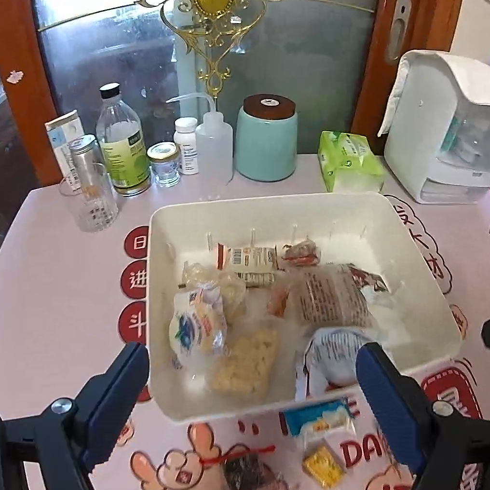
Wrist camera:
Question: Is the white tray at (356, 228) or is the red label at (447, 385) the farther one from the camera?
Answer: The white tray.

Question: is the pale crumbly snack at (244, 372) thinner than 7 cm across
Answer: Yes.

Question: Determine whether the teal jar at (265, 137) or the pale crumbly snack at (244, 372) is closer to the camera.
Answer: The pale crumbly snack.

